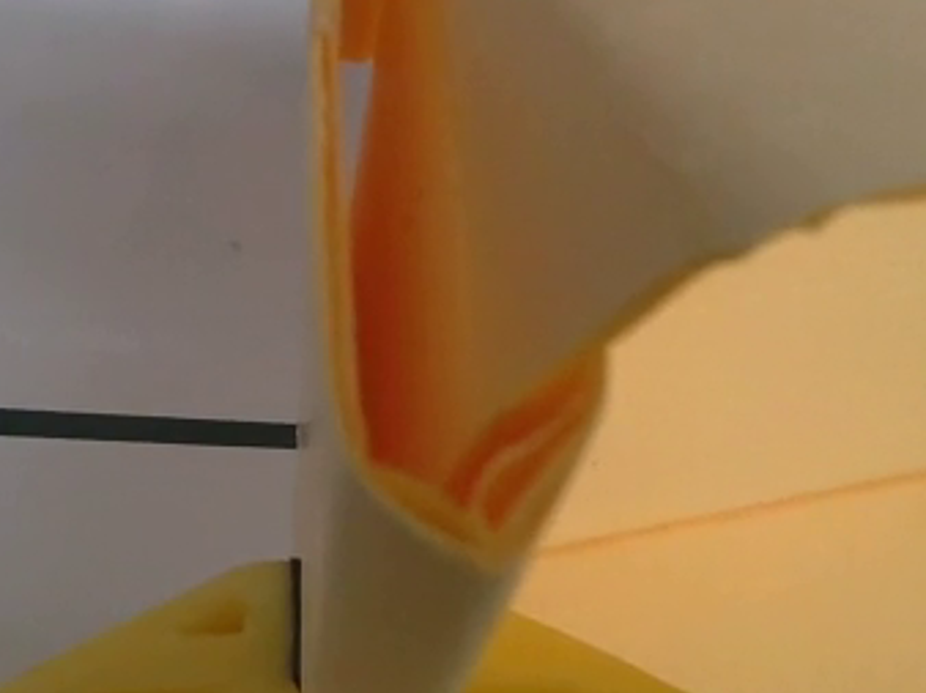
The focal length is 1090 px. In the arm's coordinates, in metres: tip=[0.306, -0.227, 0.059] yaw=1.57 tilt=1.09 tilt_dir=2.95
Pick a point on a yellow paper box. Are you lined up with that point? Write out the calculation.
Yellow paper box: at (762, 212)
Where the gripper would land, going straight down: (340, 628)
Gap right in the picture ≈ -0.002 m
Gap up in the picture ≈ 0.004 m
Picture right, in the arm's axes = (cos(yaw), sin(yaw)) = (cos(1.57), sin(1.57)) = (0.001, 1.000)
Picture up, in the arm's axes = (-sin(yaw), cos(yaw)) = (-1.000, 0.001)
Move = gap right * picture right + gap up * picture up = -0.002 * (0.001, 1.000) + 0.004 * (-1.000, 0.001) = (-0.004, -0.002) m
New position = tip + move = (0.306, -0.227) + (-0.004, -0.002) = (0.302, -0.229) m
Distance to move = sqrt((-0.004)^2 + (-0.002)^2) = 0.004 m
Lined up (within 0.02 m)? 0.004 < 0.02, so yes
